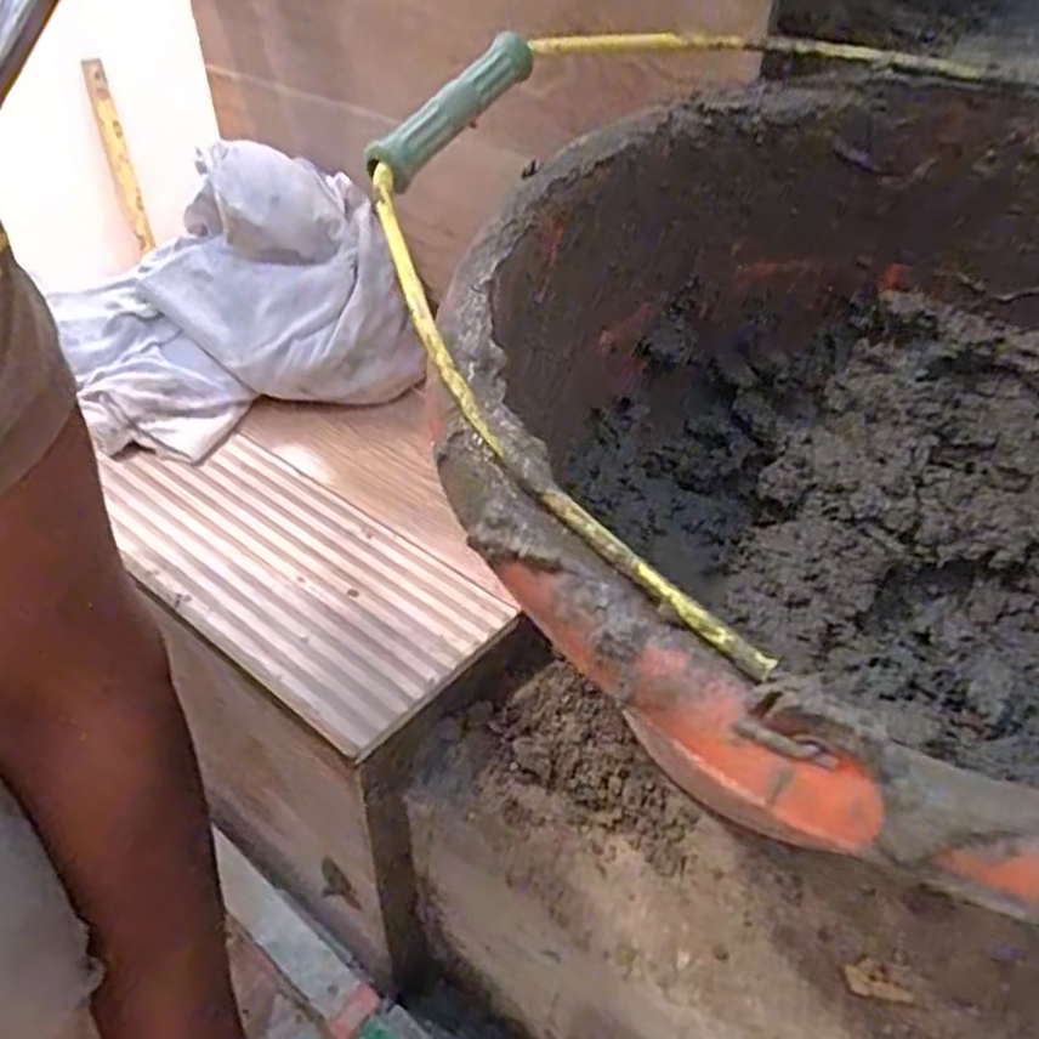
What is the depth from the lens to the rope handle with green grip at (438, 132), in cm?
26.4
